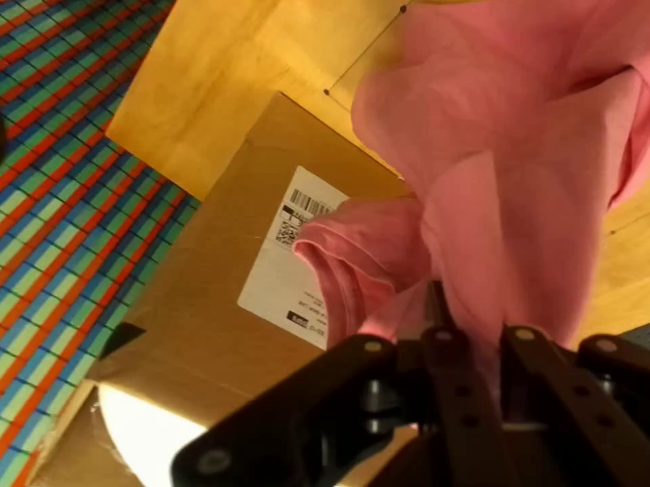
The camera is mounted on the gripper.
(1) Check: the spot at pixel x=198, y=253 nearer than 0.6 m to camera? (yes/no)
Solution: Yes
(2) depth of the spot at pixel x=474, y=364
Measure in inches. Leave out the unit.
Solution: 4.2
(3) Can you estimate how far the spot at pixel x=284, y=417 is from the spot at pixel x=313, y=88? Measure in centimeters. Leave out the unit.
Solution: 40.8
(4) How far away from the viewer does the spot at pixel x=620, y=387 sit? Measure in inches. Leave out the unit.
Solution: 4.2
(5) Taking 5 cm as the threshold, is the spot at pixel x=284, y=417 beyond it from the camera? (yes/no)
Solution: Yes
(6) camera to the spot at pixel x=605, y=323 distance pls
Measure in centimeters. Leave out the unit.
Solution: 58.6
